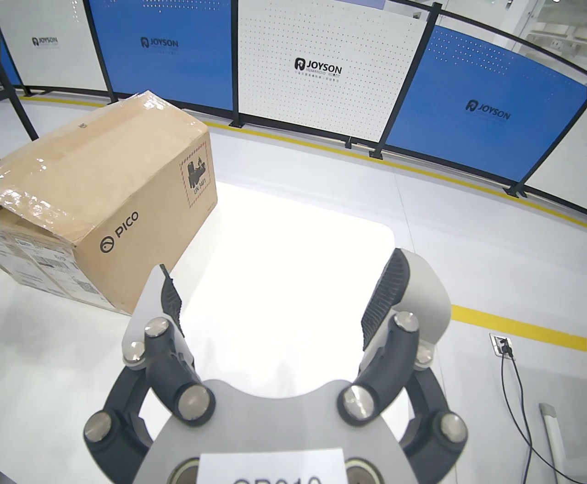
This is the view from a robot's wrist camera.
Prompt: In terms of distance to the camera, which is greater: the spot at <278, 26> or the spot at <211, 236>?
Response: the spot at <278, 26>

Prompt: Tell me if the spot at <85, 453> is beyond 10 centimetres from the camera. (Y/N)
Response: Y

Prompt: Hey, which is nearer the camera, the spot at <203, 239> or the spot at <275, 80>?
Response: the spot at <203, 239>

Prompt: please estimate depth for the spot at <220, 94>
Say it as you would aloud.
Response: two hundred fifteen centimetres

Prompt: how far is it the spot at <220, 94> to the spot at <85, 453>
Say it as you would aloud.
Response: two hundred sixty-four centimetres

Prompt: What's the depth to the spot at <458, 85>? Say it as you would aloud.
Response: one hundred sixty-six centimetres

Prompt: dist the spot at <275, 80> to the spot at <203, 239>? Say it as you would aloud.
Response: two hundred eighteen centimetres

Prompt: Checking: how far is the spot at <278, 26> from the spot at <211, 236>? Say it as you would aloud.
Response: two hundred seventeen centimetres

